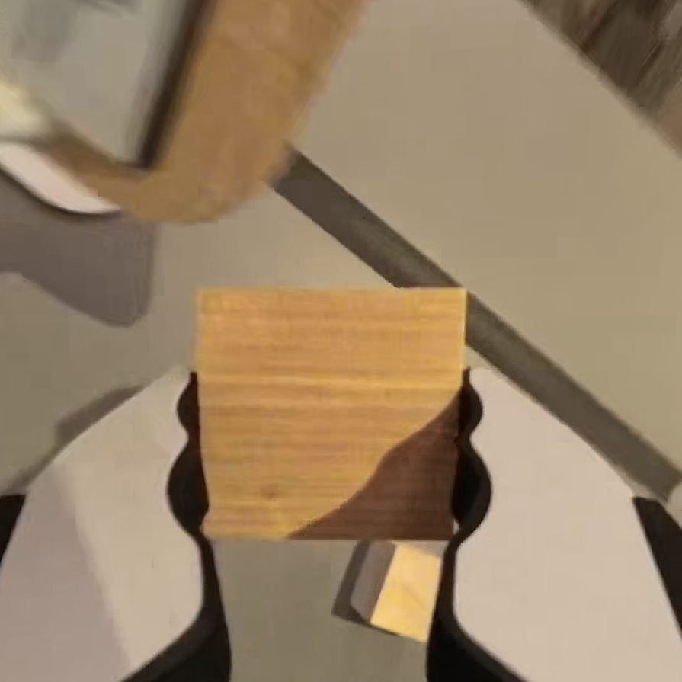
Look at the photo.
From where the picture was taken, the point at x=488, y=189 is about 14 inches away.
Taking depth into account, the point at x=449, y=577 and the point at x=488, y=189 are 12 inches apart.
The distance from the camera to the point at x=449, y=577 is 3 inches.
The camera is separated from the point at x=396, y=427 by 5 inches.
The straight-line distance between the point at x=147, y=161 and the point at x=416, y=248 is 7 inches.
